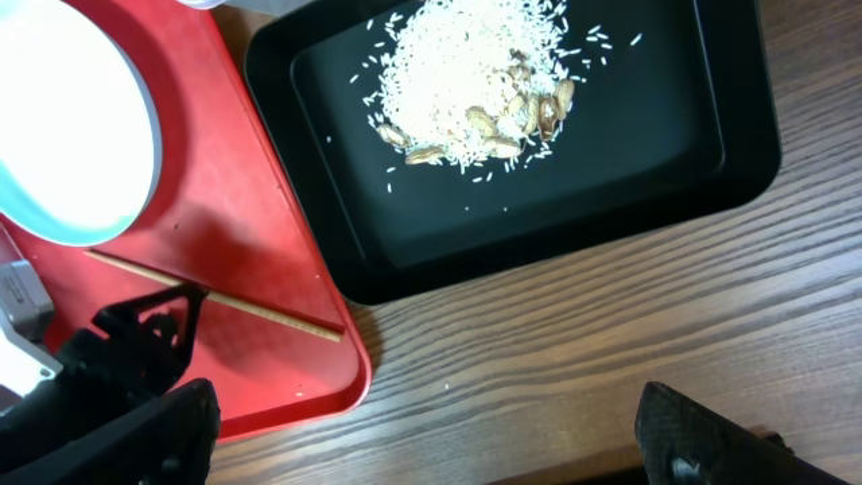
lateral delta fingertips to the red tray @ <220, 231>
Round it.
7in to the left

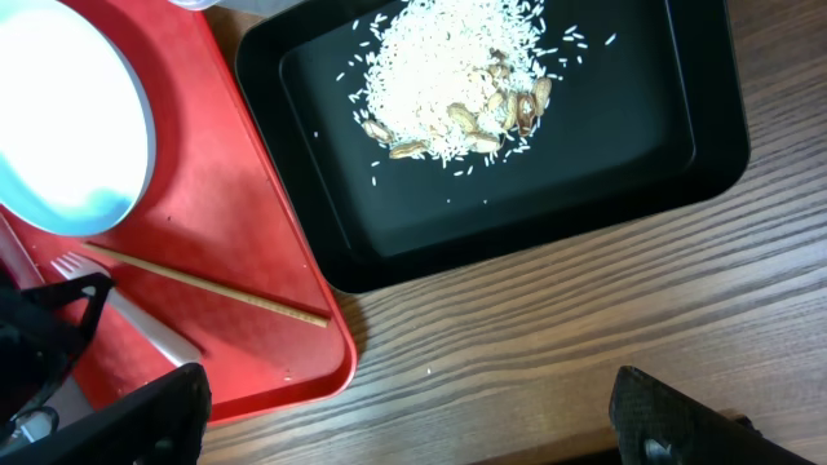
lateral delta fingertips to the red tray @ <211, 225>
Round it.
7in to the left

